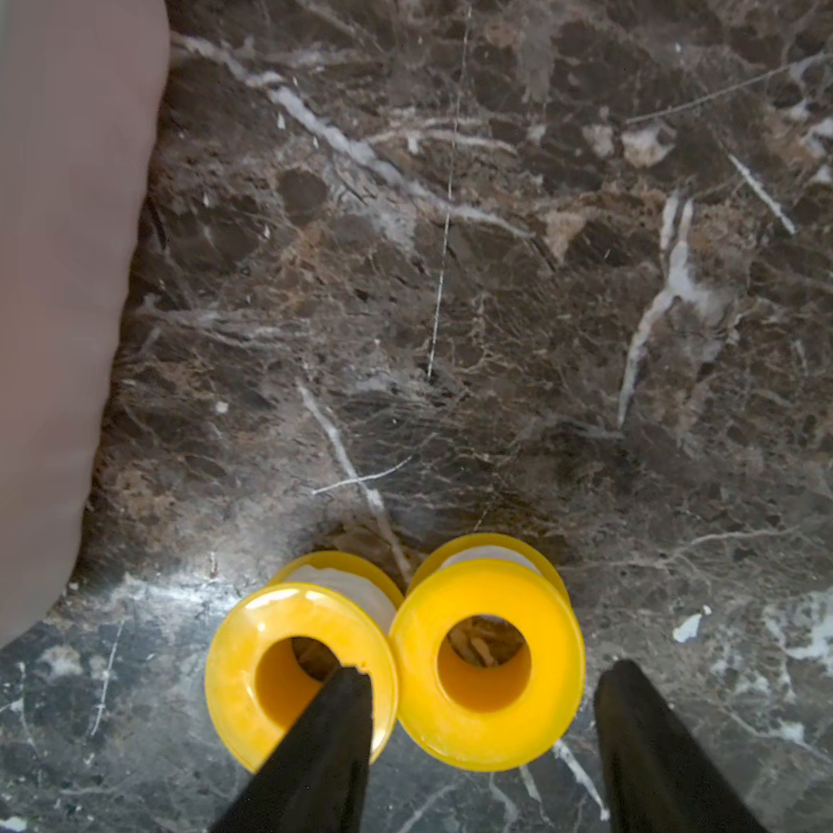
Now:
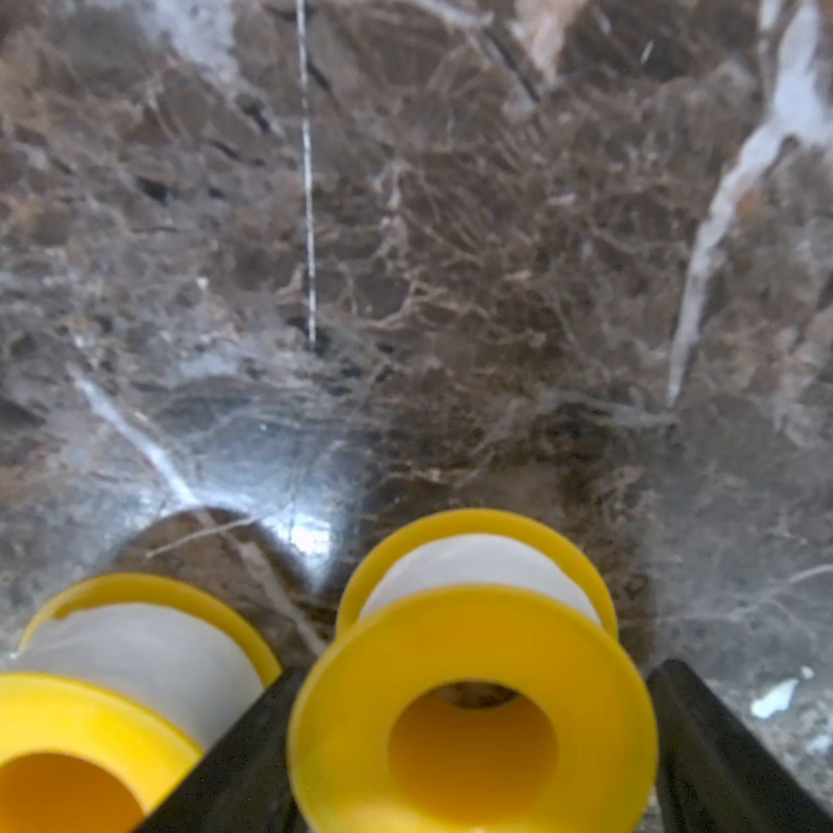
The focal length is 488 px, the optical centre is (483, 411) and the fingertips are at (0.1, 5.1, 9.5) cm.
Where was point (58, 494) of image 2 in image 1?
[270, 450]
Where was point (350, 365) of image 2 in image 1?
[447, 391]
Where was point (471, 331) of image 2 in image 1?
[513, 378]
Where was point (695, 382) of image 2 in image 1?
[632, 416]
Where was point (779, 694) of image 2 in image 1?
[690, 624]
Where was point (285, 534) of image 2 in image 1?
[395, 486]
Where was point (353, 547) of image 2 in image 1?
[434, 498]
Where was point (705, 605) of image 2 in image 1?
[641, 556]
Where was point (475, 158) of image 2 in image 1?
[522, 294]
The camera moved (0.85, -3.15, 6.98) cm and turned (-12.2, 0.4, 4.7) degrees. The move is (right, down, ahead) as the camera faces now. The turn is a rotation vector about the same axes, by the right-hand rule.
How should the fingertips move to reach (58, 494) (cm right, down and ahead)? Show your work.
Same point in image 1: (270, 450)
Lens distortion: small
Without the rotation = (270, 450) rotated by (12.2, -0.4, -4.7) degrees = (265, 363)
Parallax in x = 265 - 58 = 207 px
Pixels from centre = 265 - 483 = -218 px
Depth = (focal length * move right - pixels from centre * move ahead) / parallax = (488 * 0.85 - (-218) * 6.98) / 207 = (414.8 - (-1521.64)) / 207 = 1936.44 / 207 = 9.4 cm
Right of the camera = (x - centre x) * depth / focal length = (58 - 483) * 9.4 / 488 = -8.2 cm
Down from the camera = (y - centre y) * depth / focal length = (494 - 411) * 9.4 / 488 = 1.6 cm
Offset = (right, down, depth) - fingertips = (-8.2, 1.6, 9.4) - (0.1, 5.1, 9.5) = (-8.3, -3.5, -0.1) cm
Is that point where the fingertips would close? no
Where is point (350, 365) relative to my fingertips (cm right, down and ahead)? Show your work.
Same point in image 1: (447, 391)
Lens distortion: small
Without the rotation = (447, 391) rotated by (12.2, -0.4, -4.7) degrees = (436, 288)
Parallax in x = 436 - 350 = 86 px
Pixels from centre = 436 - 483 = -47 px
Depth = (focal length * move right - pixels from centre * move ahead) / parallax = (488 * 0.85 - (-47) * 6.98) / 86 = (414.8 - (-328.06)) / 86 = 742.86 / 86 = 8.6 cm
Right of the camera = (x - centre x) * depth / focal length = (350 - 483) * 8.6 / 488 = -2.3 cm
Down from the camera = (y - centre y) * depth / focal length = (365 - 411) * 8.6 / 488 = -0.8 cm
Offset = (right, down, depth) - fingertips = (-2.3, -0.8, 8.6) - (0.1, 5.1, 9.5) = (-2.4, -5.9, -0.9) cm
Is that point where the fingertips would close? no
